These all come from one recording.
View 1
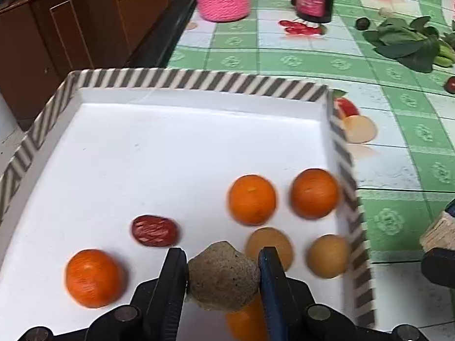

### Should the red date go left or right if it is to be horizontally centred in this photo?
right

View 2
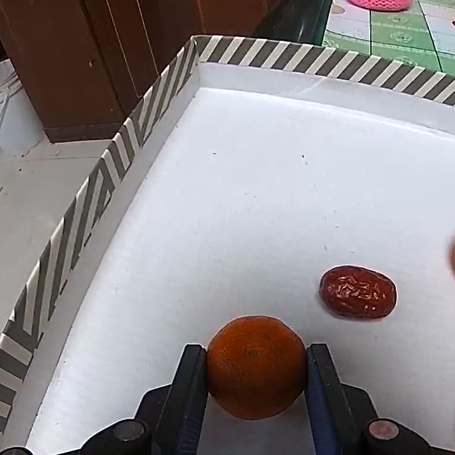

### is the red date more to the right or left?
right

